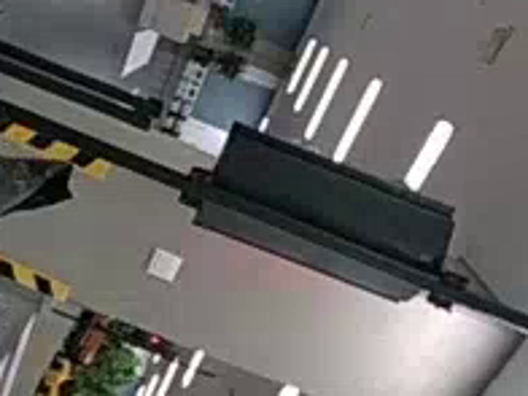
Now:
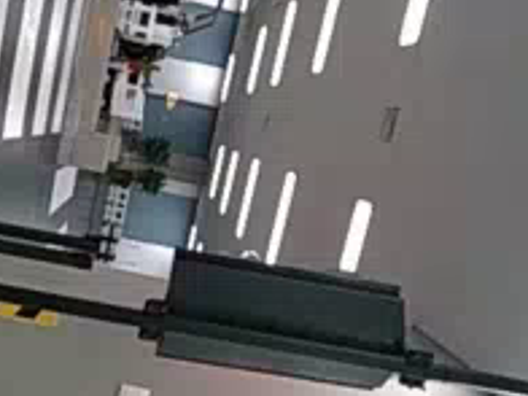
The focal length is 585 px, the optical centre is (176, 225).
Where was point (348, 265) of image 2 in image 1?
[412, 182]
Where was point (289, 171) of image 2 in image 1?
[375, 77]
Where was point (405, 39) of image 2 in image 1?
out of view
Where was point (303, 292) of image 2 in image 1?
[351, 191]
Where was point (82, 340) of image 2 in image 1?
[127, 198]
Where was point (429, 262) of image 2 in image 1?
[497, 197]
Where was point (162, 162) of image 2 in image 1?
[246, 47]
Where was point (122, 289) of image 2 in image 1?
[174, 154]
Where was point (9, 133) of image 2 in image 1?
out of view
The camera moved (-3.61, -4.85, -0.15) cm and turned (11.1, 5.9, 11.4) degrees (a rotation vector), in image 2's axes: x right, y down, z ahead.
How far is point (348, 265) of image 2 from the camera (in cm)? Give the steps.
Match in image 1: (412, 182)
Lens distortion: small
Without the rotation = (412, 182) rotated by (-11.1, -5.9, -11.4) degrees = (343, 256)
Shift in y = 256 - 265 = -9 px, too small to triangulate
Depth ≈ 430.4 cm
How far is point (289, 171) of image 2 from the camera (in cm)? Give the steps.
Match in image 1: (375, 77)
Lens distortion: small
Without the rotation = (375, 77) rotated by (-11.1, -5.9, -11.4) degrees = (285, 167)
Shift in x = 285 - 289 = -4 px, too small to triangulate
Depth ≈ 657.6 cm
